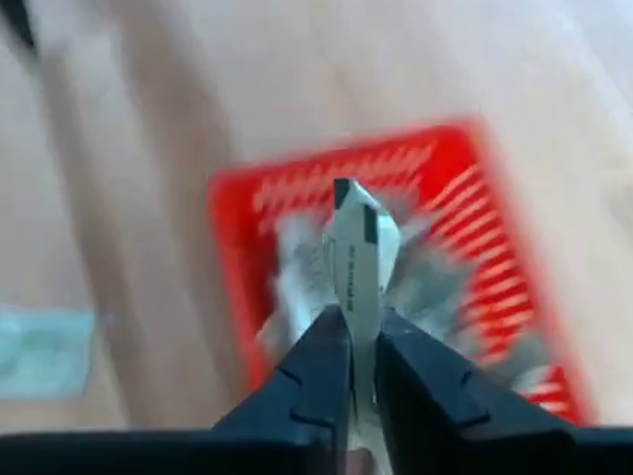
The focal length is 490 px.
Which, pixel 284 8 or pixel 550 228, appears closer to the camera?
pixel 550 228

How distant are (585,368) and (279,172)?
0.171 meters

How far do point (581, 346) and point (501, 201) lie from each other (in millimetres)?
96

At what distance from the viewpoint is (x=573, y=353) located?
23.2 centimetres

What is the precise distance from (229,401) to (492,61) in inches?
8.97

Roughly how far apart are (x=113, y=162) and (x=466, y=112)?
7.31 inches

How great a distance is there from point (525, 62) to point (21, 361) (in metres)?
0.298

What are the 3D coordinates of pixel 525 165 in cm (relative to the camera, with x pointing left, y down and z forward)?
(-11.1, -3.8, 25.8)

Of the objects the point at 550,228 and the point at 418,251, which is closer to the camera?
the point at 418,251

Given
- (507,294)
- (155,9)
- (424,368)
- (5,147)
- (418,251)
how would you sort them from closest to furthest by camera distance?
(424,368) → (507,294) → (418,251) → (5,147) → (155,9)

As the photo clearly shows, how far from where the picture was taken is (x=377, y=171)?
211 mm

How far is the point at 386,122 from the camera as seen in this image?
0.259 m

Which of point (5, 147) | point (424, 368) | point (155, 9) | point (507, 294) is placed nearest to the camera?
point (424, 368)

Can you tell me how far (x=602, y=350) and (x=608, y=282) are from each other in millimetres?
34

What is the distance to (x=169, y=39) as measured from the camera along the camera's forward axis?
26.4cm

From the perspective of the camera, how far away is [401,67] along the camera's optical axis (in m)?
0.270

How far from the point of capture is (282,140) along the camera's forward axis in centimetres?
25.2

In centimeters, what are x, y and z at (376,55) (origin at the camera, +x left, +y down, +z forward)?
(-3.3, -10.1, 27.1)

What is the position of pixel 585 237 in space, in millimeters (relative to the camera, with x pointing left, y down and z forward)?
(-138, 0, 249)

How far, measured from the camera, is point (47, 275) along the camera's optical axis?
22.5 centimetres

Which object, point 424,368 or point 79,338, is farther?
point 79,338

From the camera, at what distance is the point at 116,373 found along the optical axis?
0.708 feet

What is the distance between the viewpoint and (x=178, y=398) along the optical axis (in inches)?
8.44
